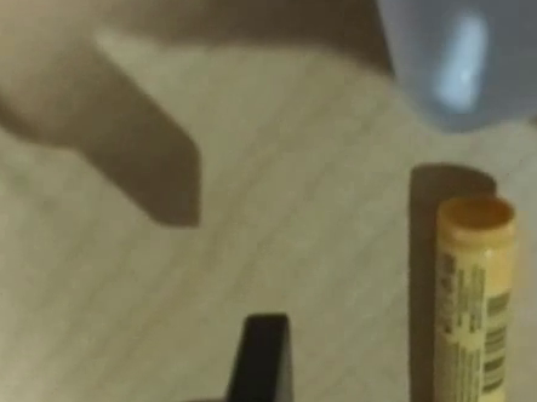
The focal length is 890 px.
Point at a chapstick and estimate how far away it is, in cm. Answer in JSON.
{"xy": [472, 332], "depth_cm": 18.8}
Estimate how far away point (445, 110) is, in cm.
15.8
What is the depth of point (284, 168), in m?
0.186
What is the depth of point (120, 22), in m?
0.170
